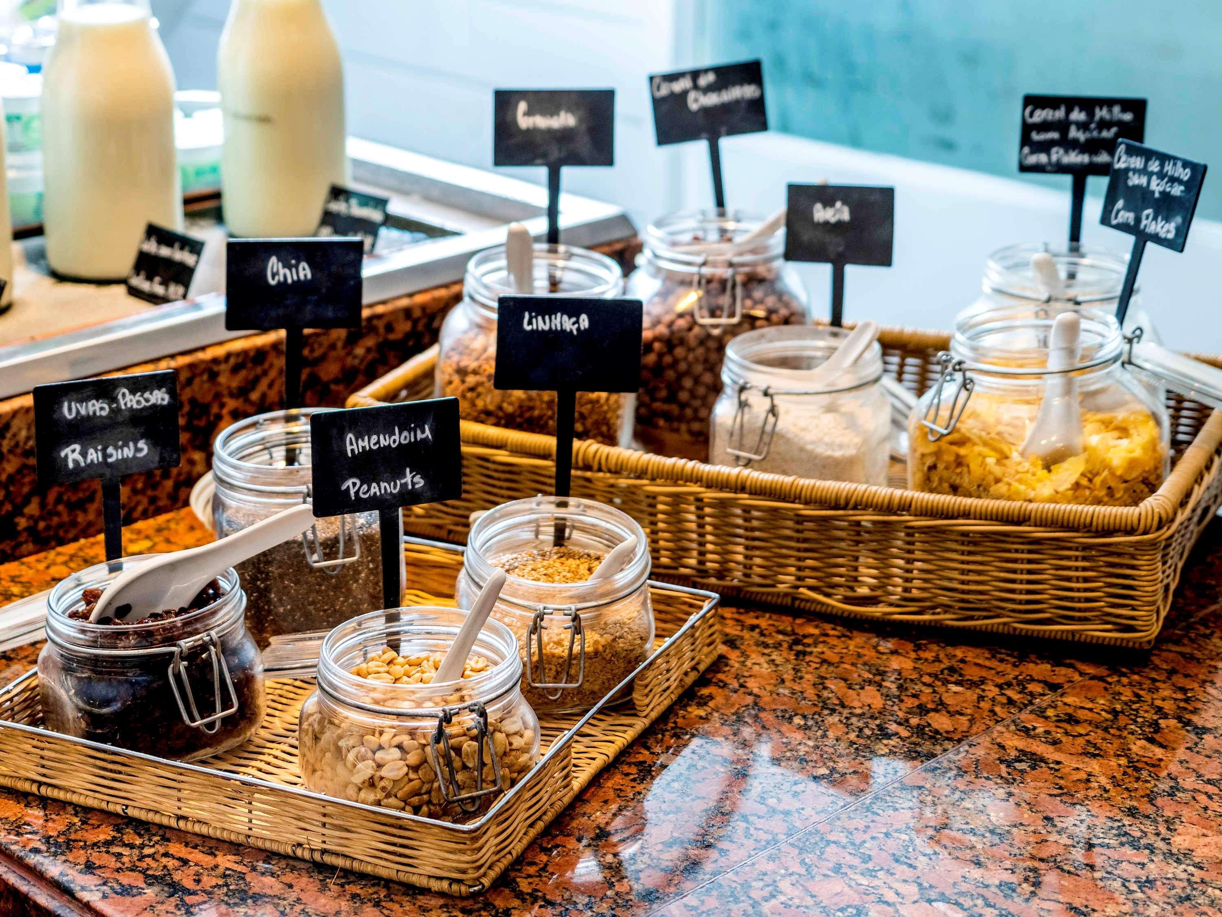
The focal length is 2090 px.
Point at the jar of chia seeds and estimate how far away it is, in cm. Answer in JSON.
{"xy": [306, 559], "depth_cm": 104.4}
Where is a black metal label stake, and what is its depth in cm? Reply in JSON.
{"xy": [568, 357], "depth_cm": 107.0}
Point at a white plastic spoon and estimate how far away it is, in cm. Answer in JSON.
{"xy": [194, 567], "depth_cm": 96.3}
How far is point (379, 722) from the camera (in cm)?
90.9
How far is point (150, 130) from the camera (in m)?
1.327
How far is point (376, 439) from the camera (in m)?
0.980
